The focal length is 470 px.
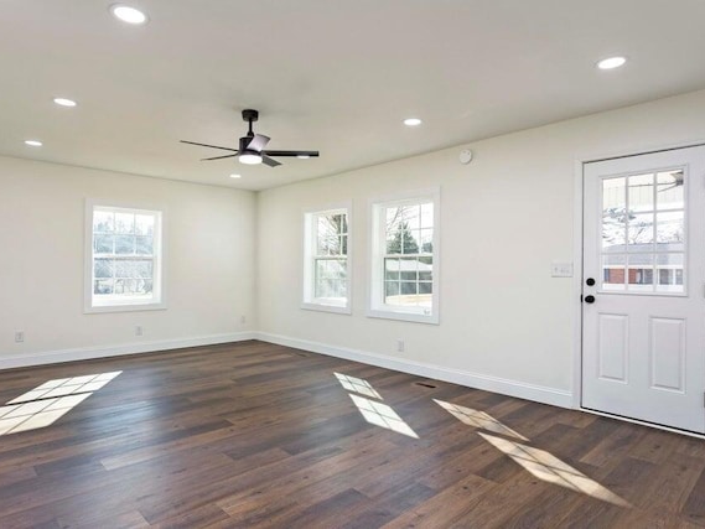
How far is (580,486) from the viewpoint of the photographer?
266cm

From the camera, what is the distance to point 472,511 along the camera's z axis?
2383mm

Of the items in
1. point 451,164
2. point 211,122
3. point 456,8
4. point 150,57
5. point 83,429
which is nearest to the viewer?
point 456,8

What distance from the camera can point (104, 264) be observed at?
640cm

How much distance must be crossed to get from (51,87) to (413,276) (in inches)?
157

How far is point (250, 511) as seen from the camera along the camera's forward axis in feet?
7.72

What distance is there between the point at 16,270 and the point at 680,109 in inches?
276

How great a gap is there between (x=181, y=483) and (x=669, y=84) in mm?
4183

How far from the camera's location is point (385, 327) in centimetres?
582

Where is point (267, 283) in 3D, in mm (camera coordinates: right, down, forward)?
(-1418, 309, 7709)

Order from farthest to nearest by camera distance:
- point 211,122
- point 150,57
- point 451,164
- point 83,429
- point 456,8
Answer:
point 451,164 → point 211,122 → point 83,429 → point 150,57 → point 456,8

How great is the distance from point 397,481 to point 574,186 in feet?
9.63

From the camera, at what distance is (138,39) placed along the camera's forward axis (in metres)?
2.72

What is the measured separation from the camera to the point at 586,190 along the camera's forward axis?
4044 millimetres

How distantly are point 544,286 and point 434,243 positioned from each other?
1.34m

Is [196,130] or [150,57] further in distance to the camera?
[196,130]

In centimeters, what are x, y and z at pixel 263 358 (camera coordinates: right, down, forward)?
(-120, 127, 625)

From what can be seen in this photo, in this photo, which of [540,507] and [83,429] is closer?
[540,507]

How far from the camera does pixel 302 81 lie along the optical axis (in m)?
3.32

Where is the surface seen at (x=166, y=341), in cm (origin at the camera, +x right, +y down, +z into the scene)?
(-275, 114, 688)

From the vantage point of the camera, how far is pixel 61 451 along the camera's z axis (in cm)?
306

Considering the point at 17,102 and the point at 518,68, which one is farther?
the point at 17,102

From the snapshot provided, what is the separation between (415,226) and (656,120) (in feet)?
8.62
